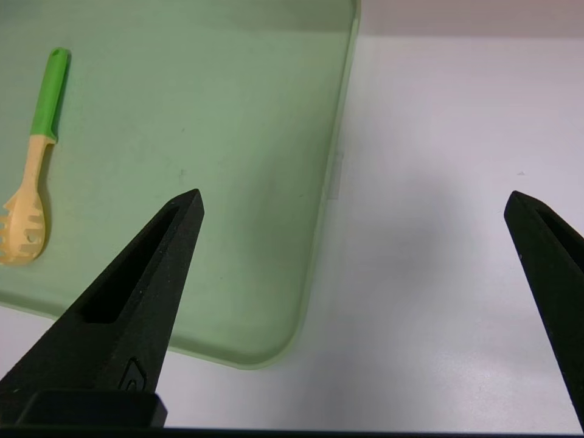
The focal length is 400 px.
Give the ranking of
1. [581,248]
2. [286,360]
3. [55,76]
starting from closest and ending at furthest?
[581,248], [286,360], [55,76]

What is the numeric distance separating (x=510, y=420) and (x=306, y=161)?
0.610 feet

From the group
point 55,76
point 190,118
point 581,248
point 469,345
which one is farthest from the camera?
point 55,76

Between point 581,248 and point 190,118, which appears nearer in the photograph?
point 581,248

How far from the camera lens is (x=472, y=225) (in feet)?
0.726

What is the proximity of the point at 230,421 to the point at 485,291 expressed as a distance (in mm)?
168

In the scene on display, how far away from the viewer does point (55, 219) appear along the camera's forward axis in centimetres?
30.5

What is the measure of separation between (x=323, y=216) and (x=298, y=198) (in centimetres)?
2.0

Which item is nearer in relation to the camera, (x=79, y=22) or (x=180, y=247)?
(x=180, y=247)

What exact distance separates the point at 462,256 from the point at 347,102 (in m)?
0.122

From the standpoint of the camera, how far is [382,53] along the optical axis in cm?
25.9

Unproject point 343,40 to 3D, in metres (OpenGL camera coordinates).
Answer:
(0.035, 0.121, -0.267)

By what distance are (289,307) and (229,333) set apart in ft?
0.137

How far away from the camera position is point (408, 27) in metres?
0.258

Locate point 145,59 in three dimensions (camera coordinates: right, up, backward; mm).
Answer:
(-113, 122, -311)

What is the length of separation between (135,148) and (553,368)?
300 mm

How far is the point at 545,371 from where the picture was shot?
195 millimetres

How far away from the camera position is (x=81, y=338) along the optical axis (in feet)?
0.225

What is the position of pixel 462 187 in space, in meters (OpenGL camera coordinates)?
(0.101, 0.019, -0.227)

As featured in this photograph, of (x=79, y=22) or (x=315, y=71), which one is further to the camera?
(x=79, y=22)

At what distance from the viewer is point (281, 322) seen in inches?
9.48

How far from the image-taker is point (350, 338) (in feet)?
0.749

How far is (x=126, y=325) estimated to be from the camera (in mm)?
71
